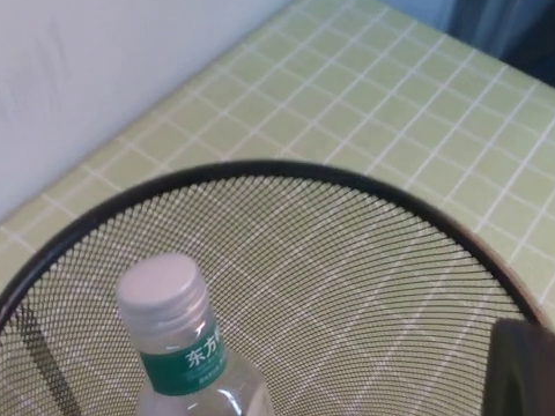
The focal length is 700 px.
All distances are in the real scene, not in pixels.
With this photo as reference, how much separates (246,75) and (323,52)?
0.292 feet

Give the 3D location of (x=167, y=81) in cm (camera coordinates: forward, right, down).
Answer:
(62.9, -9.9, -11.3)

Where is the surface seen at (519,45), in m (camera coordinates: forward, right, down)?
(1.346, 0.463, -0.310)

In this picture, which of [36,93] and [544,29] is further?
[544,29]

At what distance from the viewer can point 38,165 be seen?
555 mm

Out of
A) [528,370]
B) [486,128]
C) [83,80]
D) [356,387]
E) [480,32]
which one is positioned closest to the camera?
[528,370]

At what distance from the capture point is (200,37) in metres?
0.632

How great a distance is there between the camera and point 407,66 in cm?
72.4

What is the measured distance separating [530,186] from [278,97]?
25.0 cm

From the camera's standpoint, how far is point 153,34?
1.888 feet

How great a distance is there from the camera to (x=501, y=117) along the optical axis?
0.690 meters

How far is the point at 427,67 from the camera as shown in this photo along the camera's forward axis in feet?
2.378

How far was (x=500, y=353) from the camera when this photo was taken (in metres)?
0.104

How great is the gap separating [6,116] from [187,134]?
0.587 ft

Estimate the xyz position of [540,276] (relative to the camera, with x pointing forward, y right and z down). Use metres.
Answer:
(0.583, 0.219, 0.058)

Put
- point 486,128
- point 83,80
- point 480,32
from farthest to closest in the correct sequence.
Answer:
point 480,32 > point 486,128 > point 83,80

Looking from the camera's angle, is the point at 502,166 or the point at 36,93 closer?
the point at 36,93

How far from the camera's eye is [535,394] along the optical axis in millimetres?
83

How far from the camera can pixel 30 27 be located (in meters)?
0.470

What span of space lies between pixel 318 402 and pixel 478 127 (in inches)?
13.84

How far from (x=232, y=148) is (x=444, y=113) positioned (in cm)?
21.4

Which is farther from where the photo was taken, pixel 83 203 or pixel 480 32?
pixel 480 32
